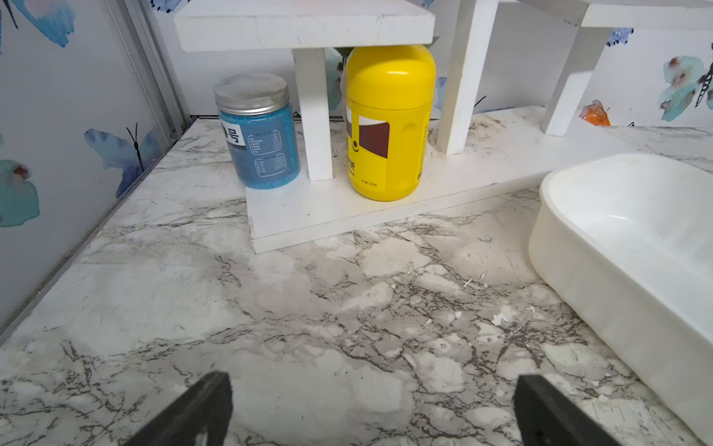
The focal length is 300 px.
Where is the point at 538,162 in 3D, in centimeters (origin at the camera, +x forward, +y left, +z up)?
(33.3, -20.7, 6.4)

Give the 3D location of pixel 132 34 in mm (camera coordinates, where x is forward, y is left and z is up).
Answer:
(386, 276, 218)

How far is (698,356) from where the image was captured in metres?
0.145

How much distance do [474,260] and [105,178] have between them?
420 mm

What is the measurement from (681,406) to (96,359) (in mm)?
356

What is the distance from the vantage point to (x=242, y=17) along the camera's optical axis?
0.541 feet

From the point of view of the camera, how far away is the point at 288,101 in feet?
0.888

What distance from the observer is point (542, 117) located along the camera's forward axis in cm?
41.0

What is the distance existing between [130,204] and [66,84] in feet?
0.451

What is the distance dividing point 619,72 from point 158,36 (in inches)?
25.18

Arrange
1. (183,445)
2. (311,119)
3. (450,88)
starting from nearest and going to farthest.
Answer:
(183,445) < (311,119) < (450,88)

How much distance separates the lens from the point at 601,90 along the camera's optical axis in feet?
1.416

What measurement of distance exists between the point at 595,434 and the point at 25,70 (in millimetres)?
448

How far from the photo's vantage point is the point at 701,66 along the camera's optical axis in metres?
0.406

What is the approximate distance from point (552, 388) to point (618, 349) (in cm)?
16.5

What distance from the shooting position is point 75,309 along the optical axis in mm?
231

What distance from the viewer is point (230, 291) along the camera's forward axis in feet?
0.784

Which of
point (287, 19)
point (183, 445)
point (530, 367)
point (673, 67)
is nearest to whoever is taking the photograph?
point (183, 445)

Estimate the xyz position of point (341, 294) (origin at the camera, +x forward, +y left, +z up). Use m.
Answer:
(0.236, 0.011, -0.051)

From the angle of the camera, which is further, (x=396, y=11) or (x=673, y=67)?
(x=673, y=67)

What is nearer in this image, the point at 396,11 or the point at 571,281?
the point at 396,11

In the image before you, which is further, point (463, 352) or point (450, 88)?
point (450, 88)

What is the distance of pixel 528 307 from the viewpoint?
228 millimetres
